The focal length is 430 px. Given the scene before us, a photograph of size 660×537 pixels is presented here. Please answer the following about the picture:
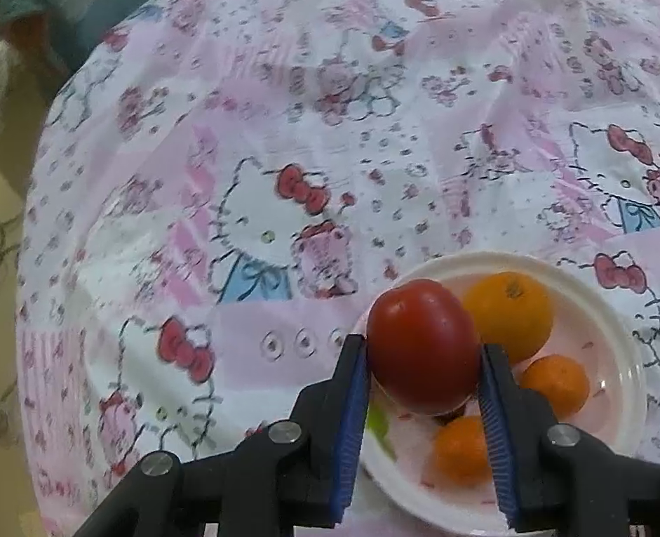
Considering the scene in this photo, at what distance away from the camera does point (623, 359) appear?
0.238m

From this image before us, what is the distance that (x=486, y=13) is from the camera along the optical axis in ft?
1.368

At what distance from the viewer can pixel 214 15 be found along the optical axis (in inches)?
17.44

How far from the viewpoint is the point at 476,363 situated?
110 millimetres

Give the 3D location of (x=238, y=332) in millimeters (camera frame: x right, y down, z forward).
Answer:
(-62, 42, 285)

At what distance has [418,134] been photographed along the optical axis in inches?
14.54

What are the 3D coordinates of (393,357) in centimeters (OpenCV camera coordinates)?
(1.6, 2.3, 11.1)

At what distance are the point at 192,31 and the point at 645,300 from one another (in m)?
0.520

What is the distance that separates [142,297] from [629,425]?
33.9cm

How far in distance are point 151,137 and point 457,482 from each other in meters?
0.370

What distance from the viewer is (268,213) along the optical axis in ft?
1.110

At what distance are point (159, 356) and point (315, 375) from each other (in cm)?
10.5

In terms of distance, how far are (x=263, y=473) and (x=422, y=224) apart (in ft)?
0.886

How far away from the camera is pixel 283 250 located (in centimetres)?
32.1

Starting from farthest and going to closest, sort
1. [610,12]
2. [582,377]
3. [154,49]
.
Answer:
[610,12] → [154,49] → [582,377]

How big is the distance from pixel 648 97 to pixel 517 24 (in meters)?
0.178

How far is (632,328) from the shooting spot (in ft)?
0.833

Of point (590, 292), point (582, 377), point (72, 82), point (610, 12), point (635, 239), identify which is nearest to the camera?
point (582, 377)

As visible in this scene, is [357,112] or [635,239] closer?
[635,239]

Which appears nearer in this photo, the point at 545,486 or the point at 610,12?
the point at 545,486

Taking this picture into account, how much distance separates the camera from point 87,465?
0.252m

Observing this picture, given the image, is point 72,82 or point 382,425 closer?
point 382,425

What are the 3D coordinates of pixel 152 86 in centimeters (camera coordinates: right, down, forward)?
(-19.0, -17.8, 39.1)
